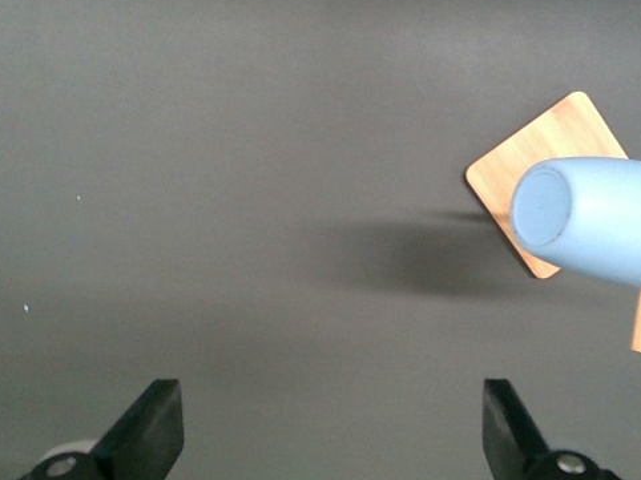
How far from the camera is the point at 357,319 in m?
0.621

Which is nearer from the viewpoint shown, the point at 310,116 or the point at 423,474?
the point at 310,116

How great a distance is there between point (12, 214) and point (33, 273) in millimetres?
75

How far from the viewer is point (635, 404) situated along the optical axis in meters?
0.607

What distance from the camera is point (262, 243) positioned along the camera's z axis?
61.6cm

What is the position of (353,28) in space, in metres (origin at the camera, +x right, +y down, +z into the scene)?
(0.037, -0.237, 0.563)

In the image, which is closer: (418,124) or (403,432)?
(418,124)

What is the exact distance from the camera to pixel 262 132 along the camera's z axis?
0.593 meters

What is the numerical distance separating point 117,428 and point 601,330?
1.994 feet

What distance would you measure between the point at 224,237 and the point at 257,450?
27.3 cm

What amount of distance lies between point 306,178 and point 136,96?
218 millimetres

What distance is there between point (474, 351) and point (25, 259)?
21.80 inches

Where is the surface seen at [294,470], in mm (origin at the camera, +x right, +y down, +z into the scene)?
(-32, 289, 663)

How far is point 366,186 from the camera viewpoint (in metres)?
0.592

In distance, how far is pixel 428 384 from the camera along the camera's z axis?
62.7 centimetres

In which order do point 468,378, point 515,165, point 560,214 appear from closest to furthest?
1. point 560,214
2. point 515,165
3. point 468,378

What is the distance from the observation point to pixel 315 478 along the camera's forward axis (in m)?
0.662

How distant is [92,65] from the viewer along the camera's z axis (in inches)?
23.55

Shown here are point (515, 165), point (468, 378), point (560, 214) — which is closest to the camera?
point (560, 214)

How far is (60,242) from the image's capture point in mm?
640

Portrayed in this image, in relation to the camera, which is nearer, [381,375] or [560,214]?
[560,214]

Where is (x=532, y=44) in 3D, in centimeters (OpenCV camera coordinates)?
(23.6, -21.8, 54.6)

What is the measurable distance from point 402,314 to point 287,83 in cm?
30.1
